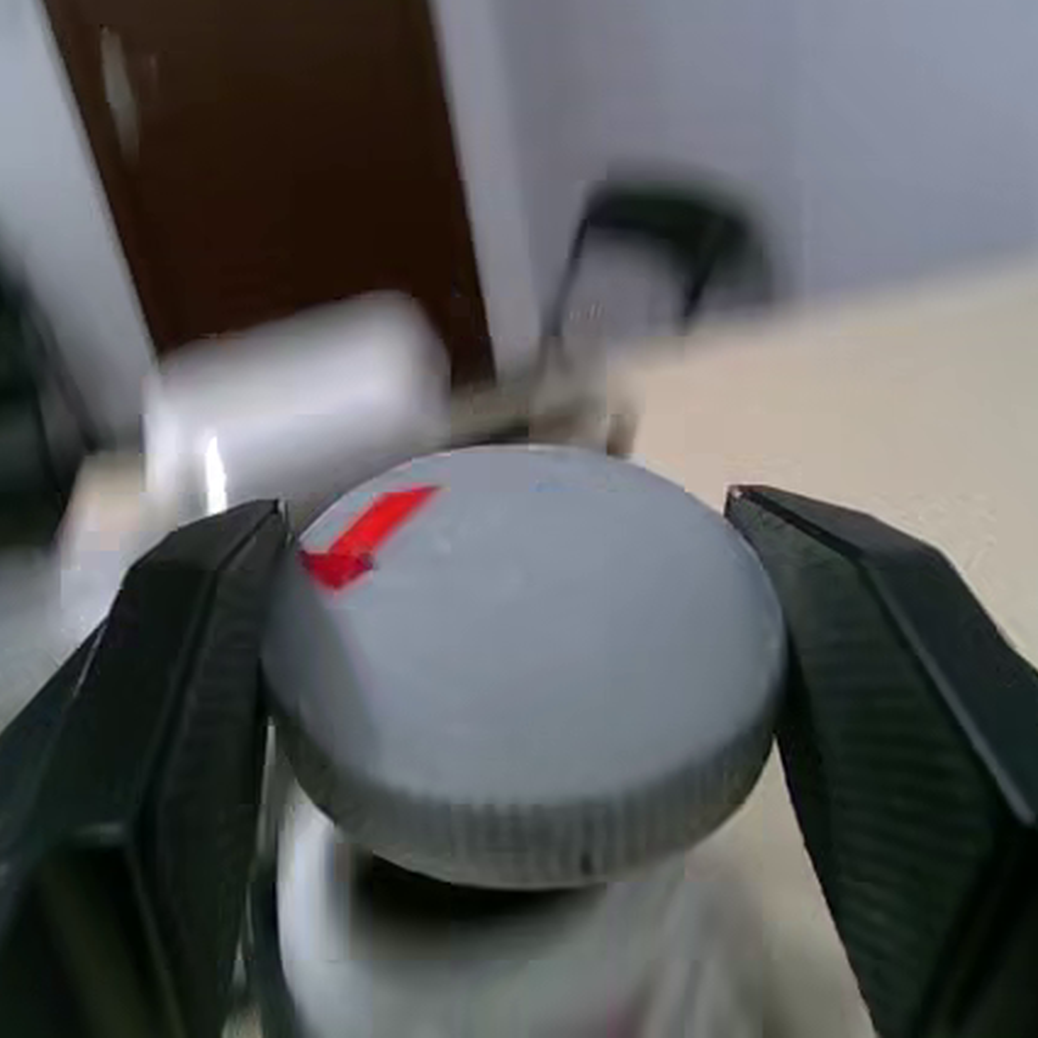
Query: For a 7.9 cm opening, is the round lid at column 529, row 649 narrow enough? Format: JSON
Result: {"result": true}
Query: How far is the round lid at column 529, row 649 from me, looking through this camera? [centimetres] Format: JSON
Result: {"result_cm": 8.0}
